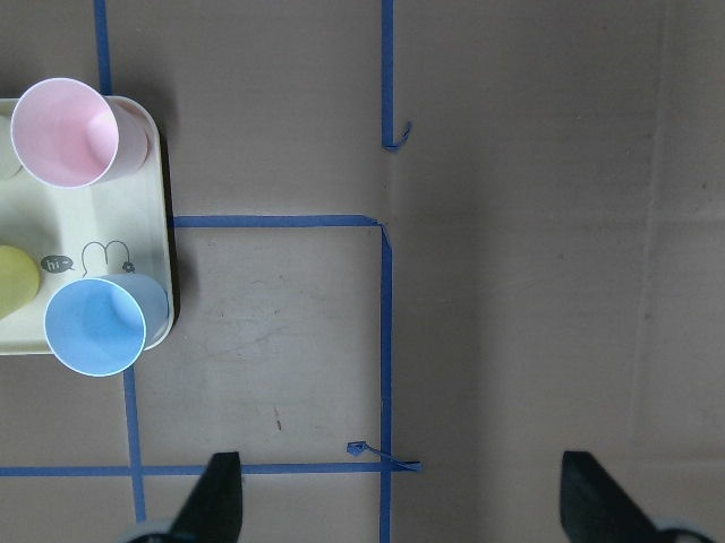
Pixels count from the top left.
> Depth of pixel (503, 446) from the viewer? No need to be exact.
approx. 51 centimetres
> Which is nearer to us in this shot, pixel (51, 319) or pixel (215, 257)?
pixel (51, 319)
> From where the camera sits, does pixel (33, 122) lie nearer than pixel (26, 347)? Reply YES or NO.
YES
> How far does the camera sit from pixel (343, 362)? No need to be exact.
approx. 49 centimetres
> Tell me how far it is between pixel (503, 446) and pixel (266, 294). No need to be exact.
approx. 27 centimetres
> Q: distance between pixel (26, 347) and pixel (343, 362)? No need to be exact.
approx. 29 centimetres
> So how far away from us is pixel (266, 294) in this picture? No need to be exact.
approx. 48 centimetres
